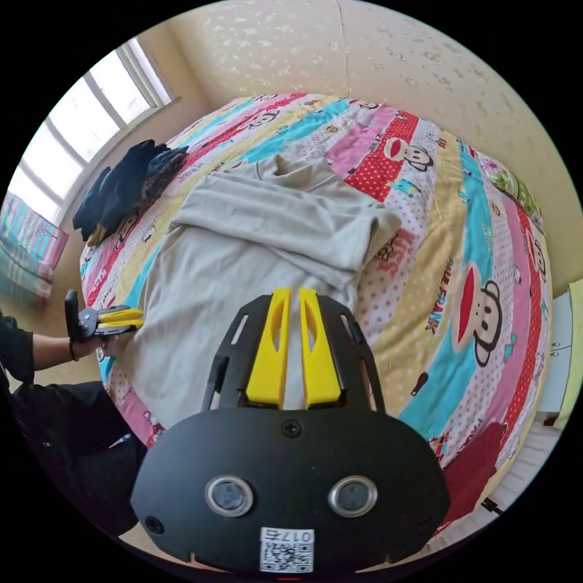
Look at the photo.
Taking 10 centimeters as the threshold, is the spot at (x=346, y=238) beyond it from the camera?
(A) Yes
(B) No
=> A
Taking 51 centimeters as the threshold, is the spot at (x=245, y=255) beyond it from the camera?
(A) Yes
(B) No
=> B
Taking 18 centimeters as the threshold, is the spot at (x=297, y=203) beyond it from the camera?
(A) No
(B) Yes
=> B
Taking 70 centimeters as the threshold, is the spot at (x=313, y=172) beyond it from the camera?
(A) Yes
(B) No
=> B
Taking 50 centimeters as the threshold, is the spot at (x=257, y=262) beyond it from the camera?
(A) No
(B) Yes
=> A
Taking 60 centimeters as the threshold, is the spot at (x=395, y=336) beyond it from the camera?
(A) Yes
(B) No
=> B
